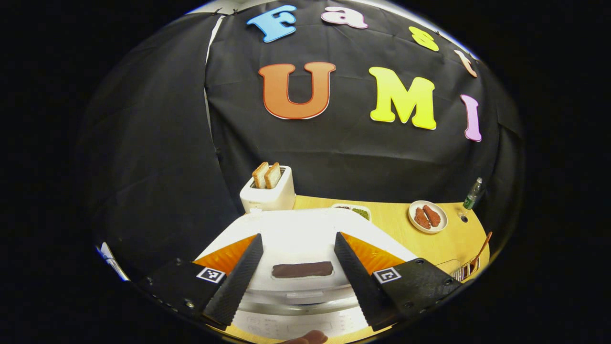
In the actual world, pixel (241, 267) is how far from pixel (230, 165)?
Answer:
0.677 m
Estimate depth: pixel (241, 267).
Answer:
0.083 m
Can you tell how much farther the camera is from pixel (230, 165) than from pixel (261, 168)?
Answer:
0.218 m
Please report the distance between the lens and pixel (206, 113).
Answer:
0.517 m
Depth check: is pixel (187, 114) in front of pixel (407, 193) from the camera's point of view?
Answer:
Yes
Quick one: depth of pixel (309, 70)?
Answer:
0.461 m
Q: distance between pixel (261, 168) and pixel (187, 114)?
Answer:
0.439 m
